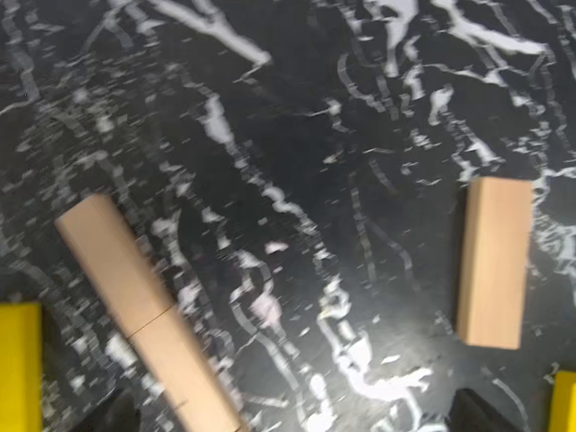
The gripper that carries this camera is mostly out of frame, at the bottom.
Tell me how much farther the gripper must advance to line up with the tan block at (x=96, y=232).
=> Around 10.4 centimetres forward.
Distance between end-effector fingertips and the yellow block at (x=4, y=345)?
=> Around 19.4 centimetres, I'd say.
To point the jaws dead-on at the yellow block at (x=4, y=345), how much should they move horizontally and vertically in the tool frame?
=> It's 16.9 centimetres left and 5.7 centimetres down.
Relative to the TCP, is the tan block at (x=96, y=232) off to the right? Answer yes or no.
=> No
